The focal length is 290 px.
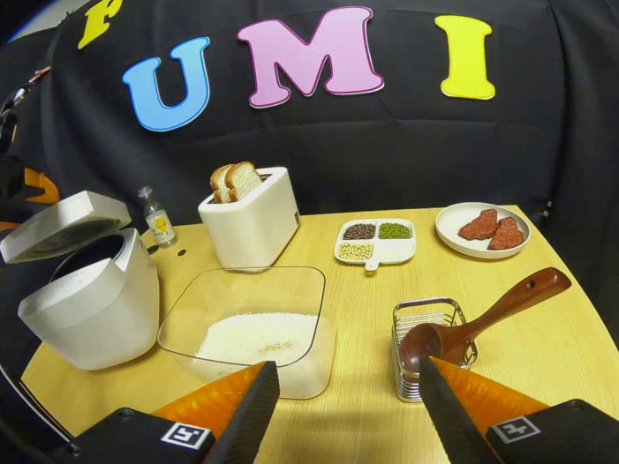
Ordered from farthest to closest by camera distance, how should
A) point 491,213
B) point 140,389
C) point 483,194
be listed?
point 483,194 → point 491,213 → point 140,389

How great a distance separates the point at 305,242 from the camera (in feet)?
2.061

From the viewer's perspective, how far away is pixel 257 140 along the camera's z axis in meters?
0.735

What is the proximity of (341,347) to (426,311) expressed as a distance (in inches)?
5.16

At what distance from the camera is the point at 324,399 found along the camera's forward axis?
11.25 inches

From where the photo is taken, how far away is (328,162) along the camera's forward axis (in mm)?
744

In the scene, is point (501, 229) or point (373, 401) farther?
point (501, 229)

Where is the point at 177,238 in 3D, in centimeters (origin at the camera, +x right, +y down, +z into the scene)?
(-39.4, 1.9, 77.6)

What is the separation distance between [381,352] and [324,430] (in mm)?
140

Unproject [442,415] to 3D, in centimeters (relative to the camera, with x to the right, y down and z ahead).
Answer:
(5.3, 8.8, 8.5)

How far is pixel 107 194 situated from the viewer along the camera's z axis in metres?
0.892

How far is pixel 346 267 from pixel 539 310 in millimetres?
346

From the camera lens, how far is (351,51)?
567 millimetres

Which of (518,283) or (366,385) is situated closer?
(518,283)

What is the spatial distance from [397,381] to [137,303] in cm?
40.3

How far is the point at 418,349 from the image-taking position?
0.252 m

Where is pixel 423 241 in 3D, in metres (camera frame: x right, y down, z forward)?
(0.227, 0.020, 0.534)

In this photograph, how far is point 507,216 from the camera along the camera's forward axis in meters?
0.499

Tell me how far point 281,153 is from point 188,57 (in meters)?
0.458

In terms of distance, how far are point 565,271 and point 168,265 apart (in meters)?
0.869

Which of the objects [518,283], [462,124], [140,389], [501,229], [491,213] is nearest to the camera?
[518,283]

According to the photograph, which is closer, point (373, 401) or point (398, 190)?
point (373, 401)

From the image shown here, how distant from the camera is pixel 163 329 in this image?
31.0cm
